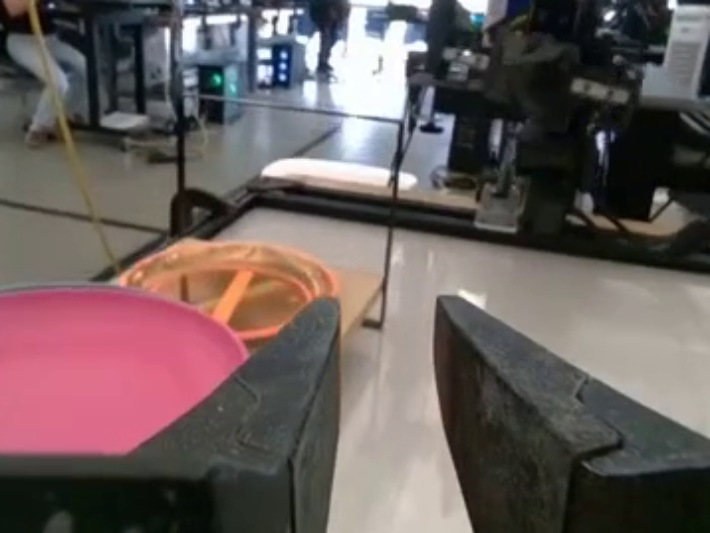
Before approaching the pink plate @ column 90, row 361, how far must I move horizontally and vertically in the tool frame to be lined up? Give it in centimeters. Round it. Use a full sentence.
In the gripper's frame, pointing the fingers straight at the pink plate @ column 90, row 361 calls for a shift of 15 cm to the left and 14 cm down.
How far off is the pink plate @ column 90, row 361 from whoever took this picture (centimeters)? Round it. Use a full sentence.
The pink plate @ column 90, row 361 is at a depth of 36 cm.
